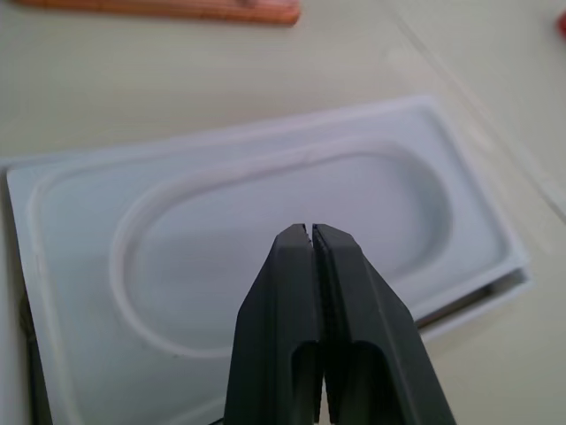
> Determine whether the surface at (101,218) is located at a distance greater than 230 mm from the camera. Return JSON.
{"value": false}
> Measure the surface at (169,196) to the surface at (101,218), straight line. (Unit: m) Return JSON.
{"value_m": 0.022}
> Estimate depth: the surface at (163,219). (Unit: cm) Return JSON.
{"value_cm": 11.2}
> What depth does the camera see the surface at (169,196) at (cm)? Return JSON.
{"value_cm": 11.5}
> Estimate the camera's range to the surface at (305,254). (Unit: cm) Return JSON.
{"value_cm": 7.6}
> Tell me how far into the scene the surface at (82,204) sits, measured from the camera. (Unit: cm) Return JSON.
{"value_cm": 10.6}
